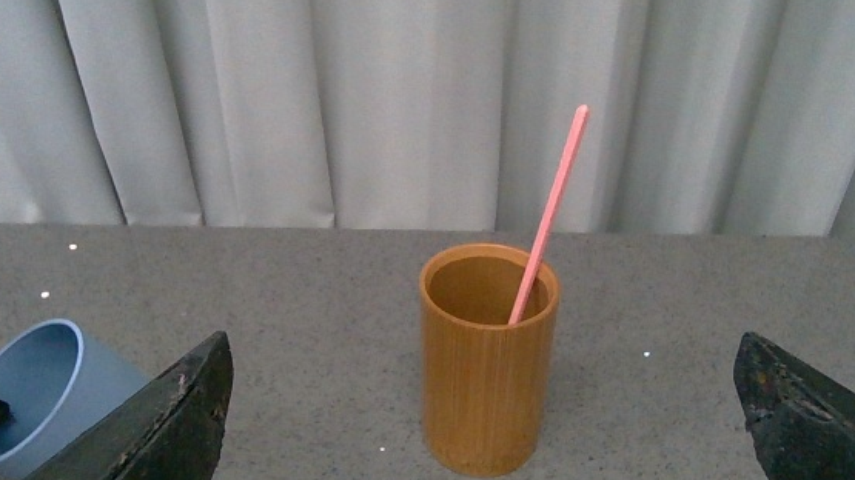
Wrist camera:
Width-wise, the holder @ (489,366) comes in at 7 cm.
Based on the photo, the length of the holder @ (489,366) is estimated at 15 cm.
